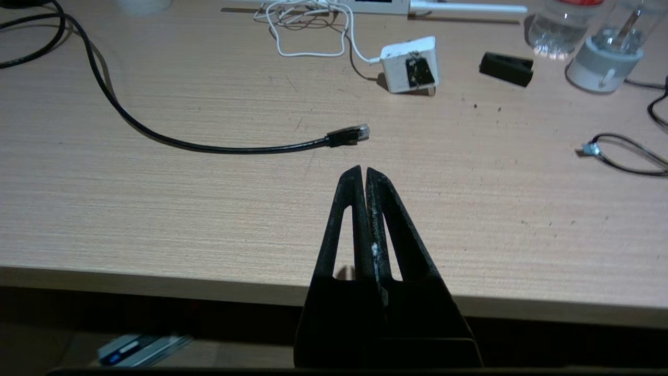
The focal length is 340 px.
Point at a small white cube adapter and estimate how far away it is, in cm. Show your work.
Position in the image: (409, 60)
Opposite edges: (383, 68), (436, 61)
Size in the image = sqrt((436 - 383)^2 + (68 - 61)^2) = 53 px
True size ≈ 6.1 cm
Depth = focal length * true size / size in the image = 340 * 6.1 / 53 = 39.1 cm
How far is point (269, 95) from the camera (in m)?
0.404
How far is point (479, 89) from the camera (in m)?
0.427
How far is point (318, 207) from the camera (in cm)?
29.3
